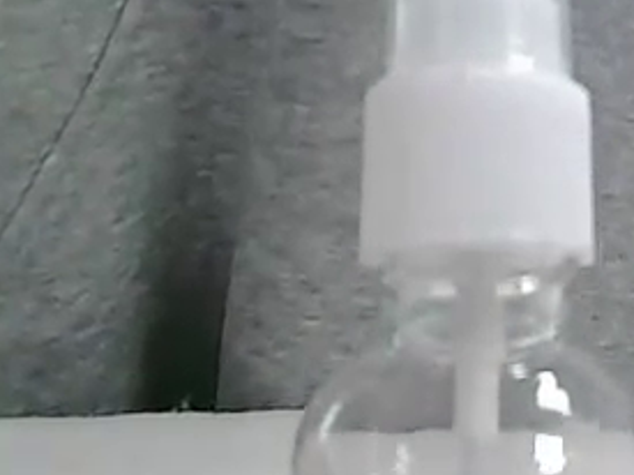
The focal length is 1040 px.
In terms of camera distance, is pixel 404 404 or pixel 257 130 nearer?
pixel 404 404

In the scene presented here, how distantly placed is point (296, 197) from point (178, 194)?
0.121ft

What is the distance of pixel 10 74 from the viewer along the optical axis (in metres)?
0.308

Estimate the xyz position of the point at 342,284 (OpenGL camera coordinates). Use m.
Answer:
(0.008, -0.015, -0.326)

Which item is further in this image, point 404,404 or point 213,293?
point 213,293

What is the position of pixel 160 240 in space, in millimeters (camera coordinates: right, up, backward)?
(-48, -1, -334)

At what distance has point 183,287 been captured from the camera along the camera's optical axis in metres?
0.344

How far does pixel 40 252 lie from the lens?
331 mm

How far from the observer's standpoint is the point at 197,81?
1.018 feet

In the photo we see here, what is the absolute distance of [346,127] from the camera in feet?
1.008

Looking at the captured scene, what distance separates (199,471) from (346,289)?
0.071 meters

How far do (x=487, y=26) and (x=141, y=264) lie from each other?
24.3 cm

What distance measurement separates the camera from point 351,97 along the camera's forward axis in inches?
11.96

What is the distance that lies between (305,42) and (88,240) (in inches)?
3.60

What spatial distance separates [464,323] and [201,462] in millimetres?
220

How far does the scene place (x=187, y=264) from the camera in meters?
0.339

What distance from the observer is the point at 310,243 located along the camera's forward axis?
322 mm

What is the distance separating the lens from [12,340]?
342 mm

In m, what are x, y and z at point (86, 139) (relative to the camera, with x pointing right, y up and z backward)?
(-0.066, 0.028, -0.317)

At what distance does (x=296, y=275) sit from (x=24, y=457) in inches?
3.77
